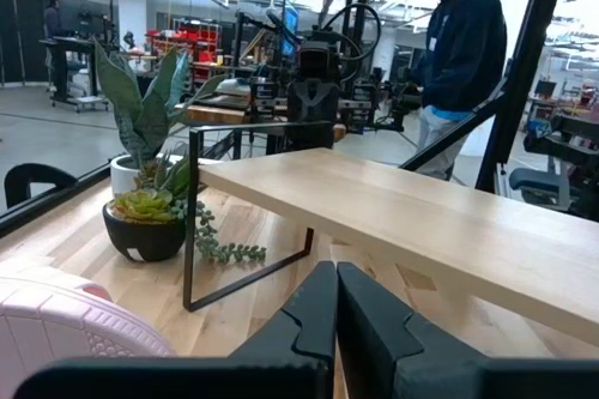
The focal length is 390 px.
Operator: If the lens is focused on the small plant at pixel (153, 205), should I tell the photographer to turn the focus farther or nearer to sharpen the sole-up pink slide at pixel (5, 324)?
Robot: Nearer.
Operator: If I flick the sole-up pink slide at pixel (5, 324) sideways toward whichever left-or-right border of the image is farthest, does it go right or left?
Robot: Right.
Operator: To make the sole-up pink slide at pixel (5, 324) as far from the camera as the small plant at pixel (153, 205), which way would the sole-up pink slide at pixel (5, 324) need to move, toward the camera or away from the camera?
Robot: Away from the camera.
